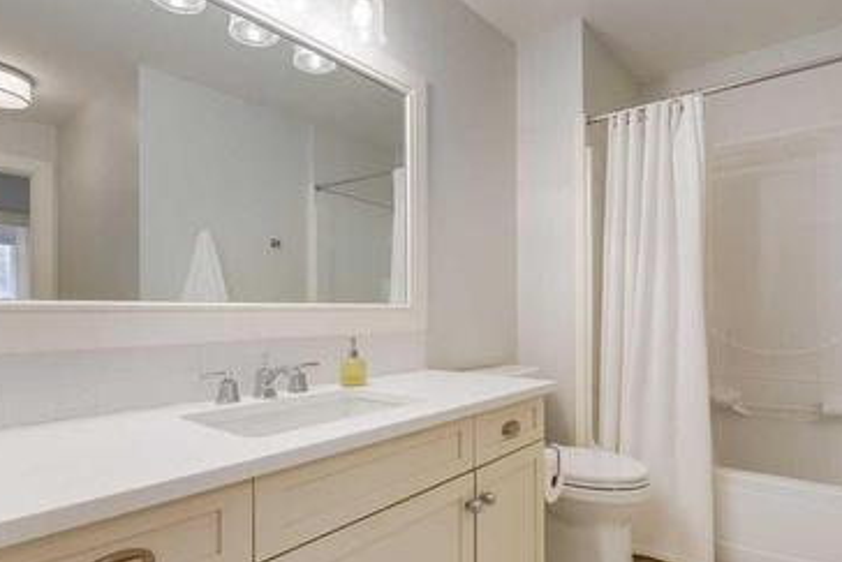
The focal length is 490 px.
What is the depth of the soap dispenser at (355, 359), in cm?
145.3
